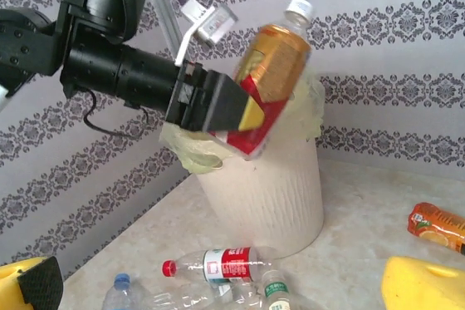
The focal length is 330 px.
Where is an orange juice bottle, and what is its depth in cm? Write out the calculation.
Location: (430, 223)
Endpoints: (444, 245), (457, 215)
Size in pixels = √((457 - 444)² + (245 - 215)²) = 33 px
Physical size ≈ 5.4 cm
Distance = focal length × physical size / size in pixels = 330 × 5.4 / 33 = 54.0 cm
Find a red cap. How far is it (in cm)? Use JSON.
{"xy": [168, 267], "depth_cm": 66.6}
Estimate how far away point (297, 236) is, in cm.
62.8
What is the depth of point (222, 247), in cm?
72.8
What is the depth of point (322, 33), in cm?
70.4
